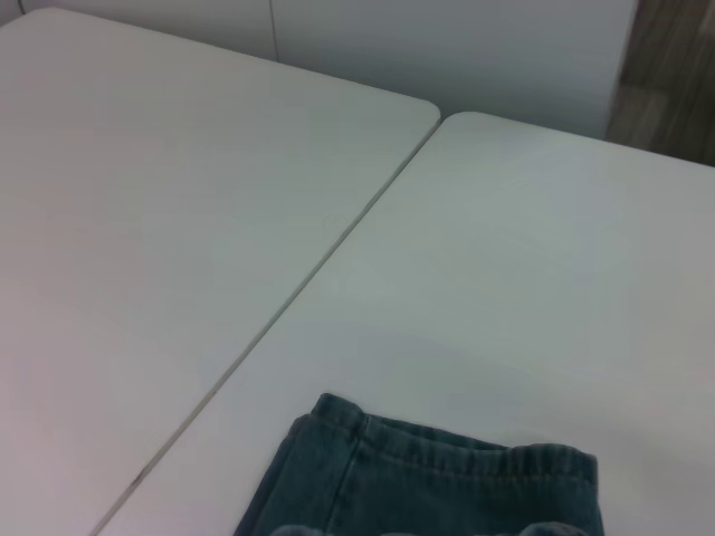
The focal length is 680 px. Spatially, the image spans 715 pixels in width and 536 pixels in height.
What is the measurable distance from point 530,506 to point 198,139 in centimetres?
47.6

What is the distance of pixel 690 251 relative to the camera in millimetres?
536

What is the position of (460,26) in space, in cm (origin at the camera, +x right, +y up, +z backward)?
(11.0, 24.4, -68.1)

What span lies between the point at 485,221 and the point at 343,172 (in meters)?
0.144

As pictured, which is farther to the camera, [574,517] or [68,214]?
[68,214]

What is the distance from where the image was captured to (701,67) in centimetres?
180.1

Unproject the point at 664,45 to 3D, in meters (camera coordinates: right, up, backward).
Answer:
(0.865, 0.625, -1.894)

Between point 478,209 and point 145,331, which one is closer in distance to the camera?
point 145,331

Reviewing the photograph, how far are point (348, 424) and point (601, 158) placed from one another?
0.367 meters

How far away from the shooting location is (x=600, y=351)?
47.1 cm

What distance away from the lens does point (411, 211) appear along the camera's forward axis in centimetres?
59.0

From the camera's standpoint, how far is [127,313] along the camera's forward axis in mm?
521

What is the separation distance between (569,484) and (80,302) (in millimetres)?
375

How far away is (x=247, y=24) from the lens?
80.7 cm

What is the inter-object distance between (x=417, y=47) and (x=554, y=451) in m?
0.469

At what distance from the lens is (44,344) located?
0.503 metres

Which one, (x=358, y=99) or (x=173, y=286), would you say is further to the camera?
(x=358, y=99)

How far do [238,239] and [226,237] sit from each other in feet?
0.038

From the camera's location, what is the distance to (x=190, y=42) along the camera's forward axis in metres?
0.843

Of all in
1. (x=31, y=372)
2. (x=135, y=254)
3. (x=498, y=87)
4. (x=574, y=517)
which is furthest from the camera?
(x=498, y=87)

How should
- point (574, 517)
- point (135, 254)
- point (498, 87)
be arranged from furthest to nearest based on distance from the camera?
point (498, 87) → point (135, 254) → point (574, 517)

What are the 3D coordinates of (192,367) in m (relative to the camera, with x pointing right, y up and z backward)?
(-0.111, -0.068, -0.480)

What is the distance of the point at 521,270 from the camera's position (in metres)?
0.531
